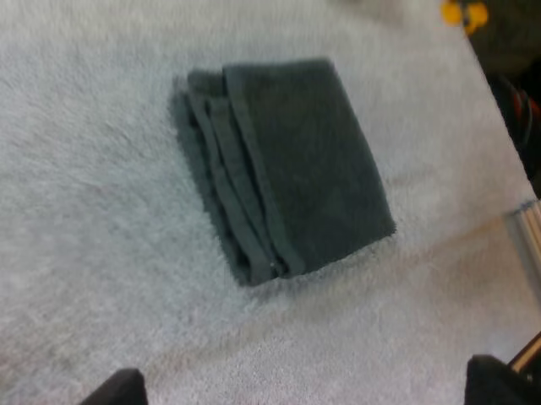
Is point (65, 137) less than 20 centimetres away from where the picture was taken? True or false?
False
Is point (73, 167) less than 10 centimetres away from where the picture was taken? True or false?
False
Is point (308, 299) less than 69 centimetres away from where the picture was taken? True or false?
True
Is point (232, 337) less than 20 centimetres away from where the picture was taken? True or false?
False
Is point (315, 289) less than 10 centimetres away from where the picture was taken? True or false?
False
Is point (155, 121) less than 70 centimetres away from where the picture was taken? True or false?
True
